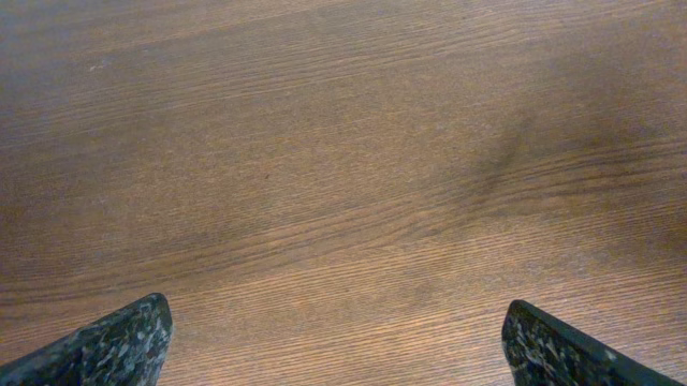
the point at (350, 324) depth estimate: 24 centimeters
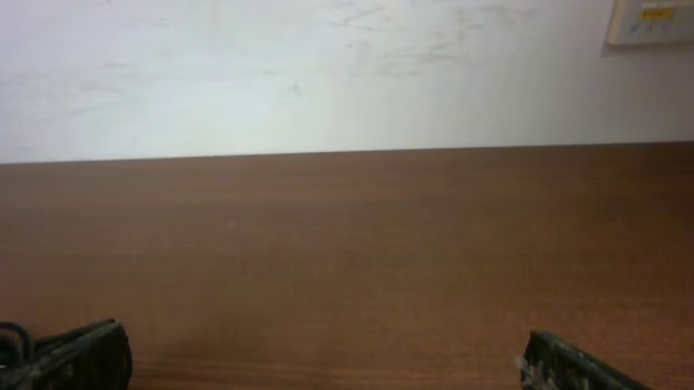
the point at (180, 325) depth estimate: 32 centimeters
